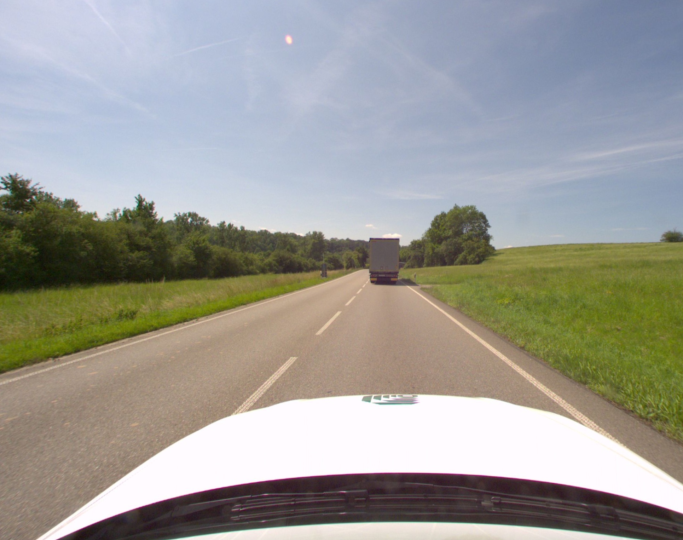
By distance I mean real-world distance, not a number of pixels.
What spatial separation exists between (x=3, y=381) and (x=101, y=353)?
5.24ft

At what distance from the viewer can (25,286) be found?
102 feet

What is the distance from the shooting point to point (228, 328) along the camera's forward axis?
9.10m

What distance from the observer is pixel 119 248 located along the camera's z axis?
3902 cm

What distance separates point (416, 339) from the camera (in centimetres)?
722

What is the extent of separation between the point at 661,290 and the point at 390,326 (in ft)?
40.0

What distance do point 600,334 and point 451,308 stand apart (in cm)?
493

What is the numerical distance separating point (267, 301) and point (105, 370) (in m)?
10.3

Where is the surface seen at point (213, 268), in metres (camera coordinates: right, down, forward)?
(-21.63, -0.37, 62.93)

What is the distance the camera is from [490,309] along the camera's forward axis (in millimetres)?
10958

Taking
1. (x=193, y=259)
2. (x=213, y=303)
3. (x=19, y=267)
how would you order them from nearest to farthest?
(x=213, y=303) → (x=19, y=267) → (x=193, y=259)

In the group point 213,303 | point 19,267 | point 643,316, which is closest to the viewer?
point 643,316

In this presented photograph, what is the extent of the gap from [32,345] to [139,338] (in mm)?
1626

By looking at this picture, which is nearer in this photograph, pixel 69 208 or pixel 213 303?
pixel 213 303

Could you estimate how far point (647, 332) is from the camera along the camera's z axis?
24.5 ft

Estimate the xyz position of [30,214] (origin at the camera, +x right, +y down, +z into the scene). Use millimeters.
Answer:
(-24428, -4408, 30873)

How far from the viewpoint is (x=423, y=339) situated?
707cm

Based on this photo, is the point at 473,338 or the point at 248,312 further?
the point at 248,312

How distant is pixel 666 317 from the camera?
8164 mm

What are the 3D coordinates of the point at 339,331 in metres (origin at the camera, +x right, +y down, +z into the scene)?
(0.03, 1.46, 8.38)

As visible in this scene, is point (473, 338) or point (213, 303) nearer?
point (473, 338)

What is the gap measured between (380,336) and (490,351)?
244cm

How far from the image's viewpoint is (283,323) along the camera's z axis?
965 centimetres
